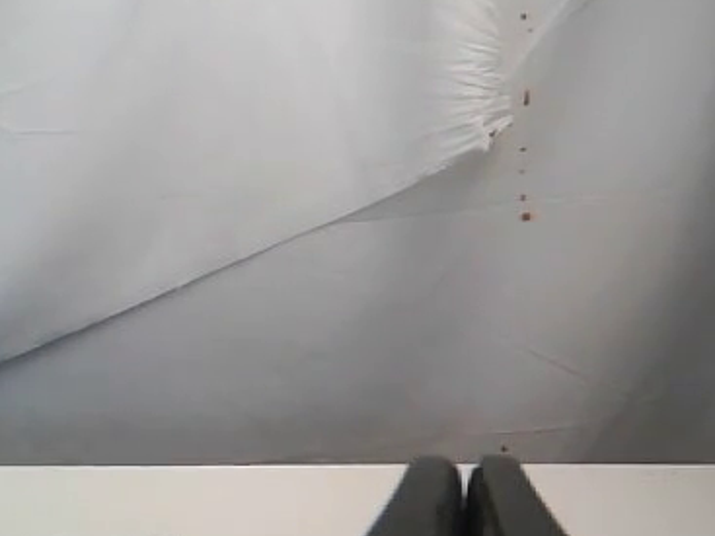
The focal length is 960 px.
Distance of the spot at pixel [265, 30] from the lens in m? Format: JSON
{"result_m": 0.891}
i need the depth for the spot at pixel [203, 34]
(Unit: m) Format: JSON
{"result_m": 0.895}
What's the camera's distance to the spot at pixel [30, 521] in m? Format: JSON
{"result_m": 0.645}
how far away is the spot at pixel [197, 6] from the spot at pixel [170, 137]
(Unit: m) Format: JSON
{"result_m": 0.121}
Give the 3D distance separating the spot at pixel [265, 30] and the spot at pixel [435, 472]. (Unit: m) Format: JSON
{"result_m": 0.821}
